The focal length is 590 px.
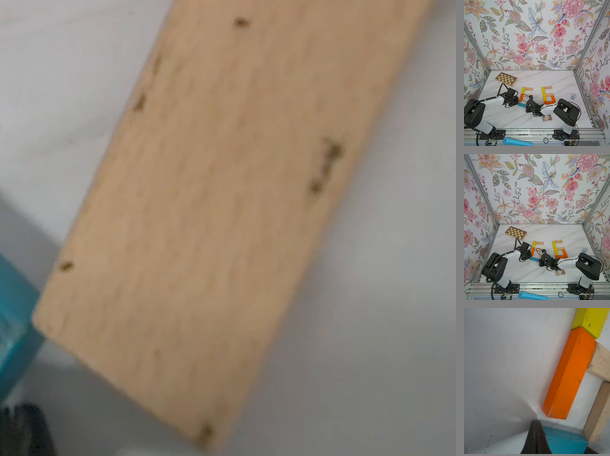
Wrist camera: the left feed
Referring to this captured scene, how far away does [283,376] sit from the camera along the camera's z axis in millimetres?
97

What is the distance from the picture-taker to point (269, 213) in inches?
3.21

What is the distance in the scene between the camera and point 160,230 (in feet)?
0.272

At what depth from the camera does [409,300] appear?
0.309ft

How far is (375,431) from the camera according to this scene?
96 mm

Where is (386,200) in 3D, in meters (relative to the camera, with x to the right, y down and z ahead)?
(0.020, -0.004, 0.094)

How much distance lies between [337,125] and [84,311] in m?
0.040

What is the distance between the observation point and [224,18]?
0.266ft

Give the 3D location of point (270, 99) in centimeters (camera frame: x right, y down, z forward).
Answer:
(0.5, -1.6, 8.1)

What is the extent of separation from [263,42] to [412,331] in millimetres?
41

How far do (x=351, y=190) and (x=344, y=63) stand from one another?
2.0cm

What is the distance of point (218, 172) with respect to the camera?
82 millimetres

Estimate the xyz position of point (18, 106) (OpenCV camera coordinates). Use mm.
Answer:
(-36, -19, 98)

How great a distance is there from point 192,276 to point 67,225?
0.027m

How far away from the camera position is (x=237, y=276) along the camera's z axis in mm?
82

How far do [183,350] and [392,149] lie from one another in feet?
0.128

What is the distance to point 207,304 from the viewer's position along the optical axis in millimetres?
83
